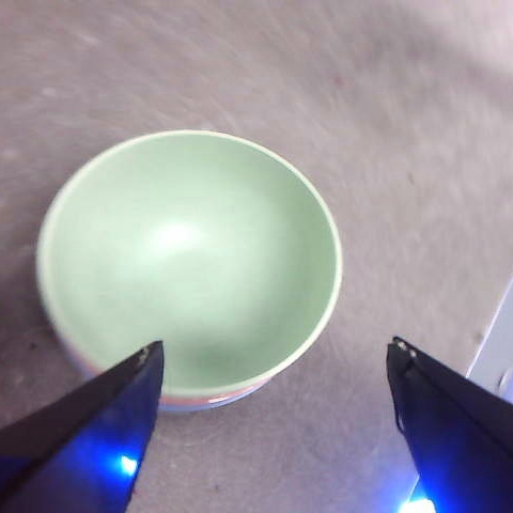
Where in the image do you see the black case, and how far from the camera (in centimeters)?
This image doesn't seem to have a black case in it.
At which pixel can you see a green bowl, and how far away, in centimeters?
(x=189, y=257), 34.4 cm
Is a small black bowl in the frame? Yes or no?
No
